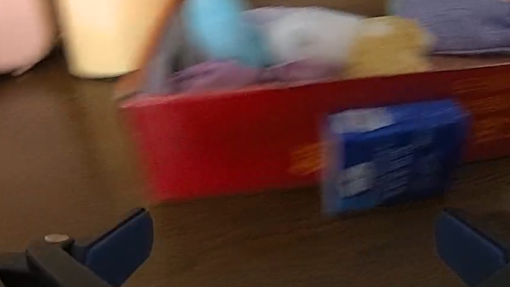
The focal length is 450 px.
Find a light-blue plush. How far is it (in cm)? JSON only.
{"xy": [221, 29], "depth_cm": 29.8}
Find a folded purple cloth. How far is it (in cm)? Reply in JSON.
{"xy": [472, 21], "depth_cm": 33.5}
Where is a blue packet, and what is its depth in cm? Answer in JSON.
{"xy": [391, 160], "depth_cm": 21.9}
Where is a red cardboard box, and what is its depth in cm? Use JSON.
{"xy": [239, 138], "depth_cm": 23.2}
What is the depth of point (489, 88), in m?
0.239
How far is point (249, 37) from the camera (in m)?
0.304
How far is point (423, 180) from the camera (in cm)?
23.0
